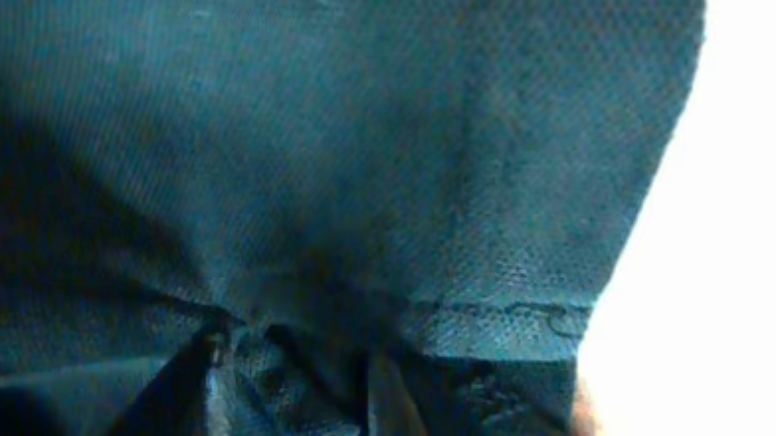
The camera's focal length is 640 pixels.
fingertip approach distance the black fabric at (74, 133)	1.5 cm
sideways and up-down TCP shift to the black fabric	left: 3.4 cm, up: 3.0 cm
